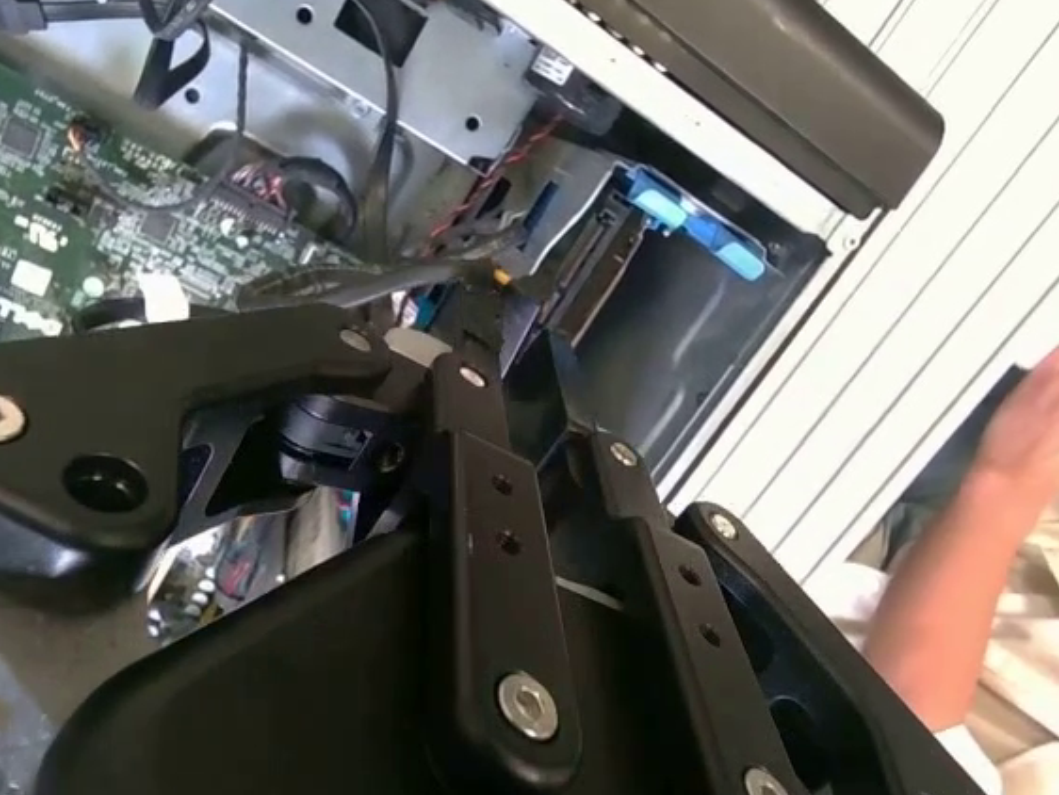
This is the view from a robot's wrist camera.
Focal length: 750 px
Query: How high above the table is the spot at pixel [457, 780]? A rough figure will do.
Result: It's 12 inches up.
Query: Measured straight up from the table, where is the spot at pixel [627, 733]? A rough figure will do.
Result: It's 12 inches up.
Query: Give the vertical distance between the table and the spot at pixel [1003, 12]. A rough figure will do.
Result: Its height is 0 inches.
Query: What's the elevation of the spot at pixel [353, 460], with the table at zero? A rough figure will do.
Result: Its height is 10 inches.
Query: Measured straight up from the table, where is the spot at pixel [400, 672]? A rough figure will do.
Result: Its height is 12 inches.
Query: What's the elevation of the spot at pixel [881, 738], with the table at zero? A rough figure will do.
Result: It's 12 inches up.
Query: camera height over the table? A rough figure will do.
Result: It's 14 inches up.
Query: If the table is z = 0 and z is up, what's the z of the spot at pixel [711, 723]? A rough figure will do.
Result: It's 12 inches up.
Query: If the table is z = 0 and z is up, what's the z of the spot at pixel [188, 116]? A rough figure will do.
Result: It's 0 inches up.
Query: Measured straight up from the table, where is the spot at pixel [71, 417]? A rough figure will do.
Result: Its height is 11 inches.
